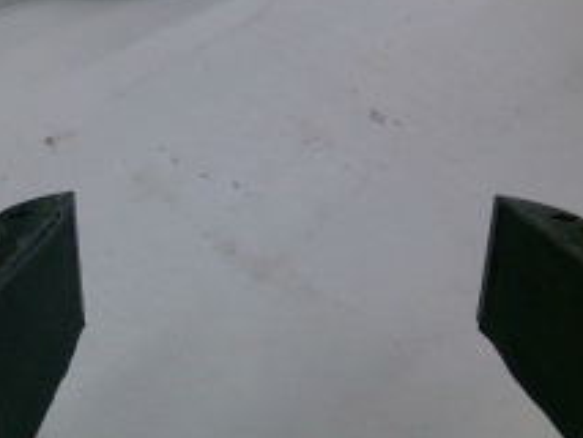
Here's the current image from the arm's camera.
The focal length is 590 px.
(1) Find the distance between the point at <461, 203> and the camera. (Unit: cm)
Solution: Approximately 23.3 cm.
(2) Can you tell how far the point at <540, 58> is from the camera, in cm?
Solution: Somewhere near 29.7 cm.
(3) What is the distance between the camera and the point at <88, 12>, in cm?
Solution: Its depth is about 32.5 cm.
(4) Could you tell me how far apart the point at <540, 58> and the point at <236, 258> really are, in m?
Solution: I get 0.186 m.
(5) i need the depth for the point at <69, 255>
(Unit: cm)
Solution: I'd say 9.1 cm.
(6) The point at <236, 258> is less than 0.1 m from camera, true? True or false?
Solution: False.
